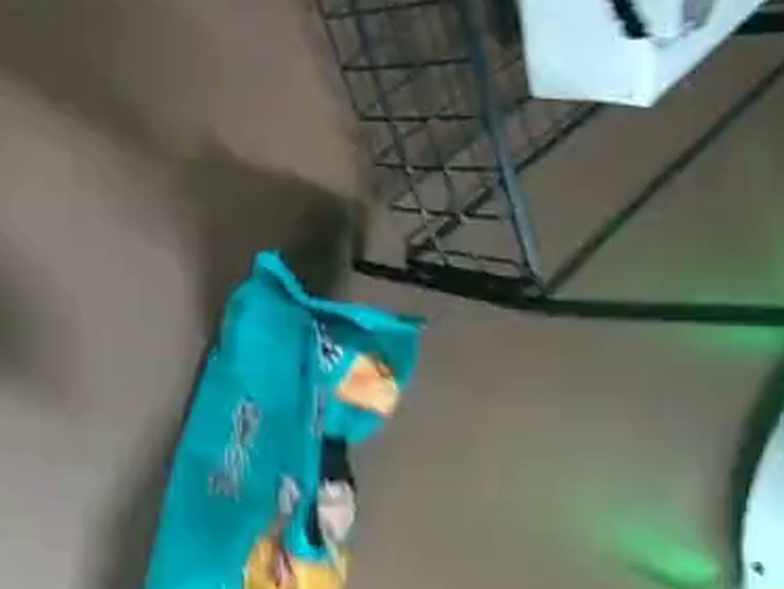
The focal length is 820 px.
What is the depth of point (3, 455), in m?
0.186
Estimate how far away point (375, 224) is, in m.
0.239
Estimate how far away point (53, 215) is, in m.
0.179
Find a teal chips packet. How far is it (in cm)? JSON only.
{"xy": [272, 486], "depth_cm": 19.6}
